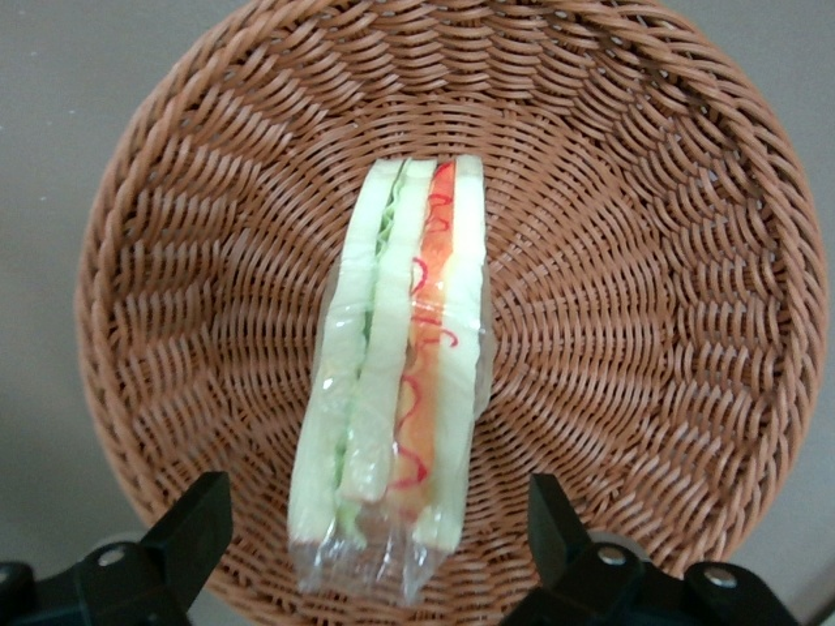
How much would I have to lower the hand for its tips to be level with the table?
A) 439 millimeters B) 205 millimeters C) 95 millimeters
C)

